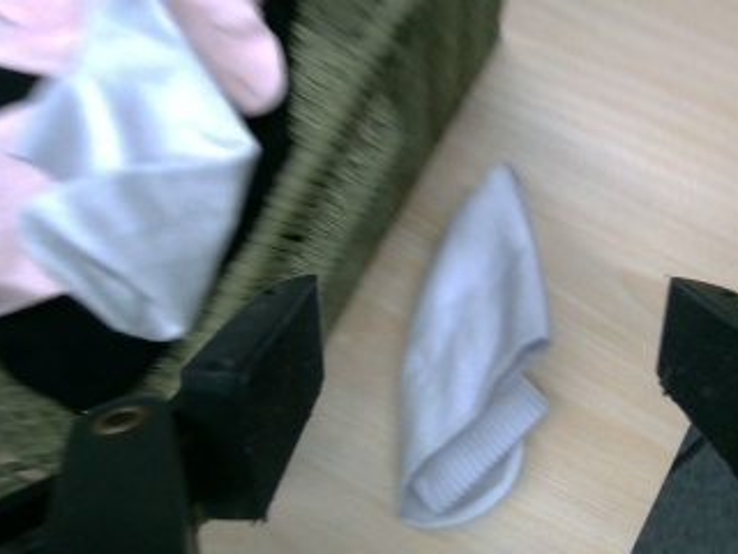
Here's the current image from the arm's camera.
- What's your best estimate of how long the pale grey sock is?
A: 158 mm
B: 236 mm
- A
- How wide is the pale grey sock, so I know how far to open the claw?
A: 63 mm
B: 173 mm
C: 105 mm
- A
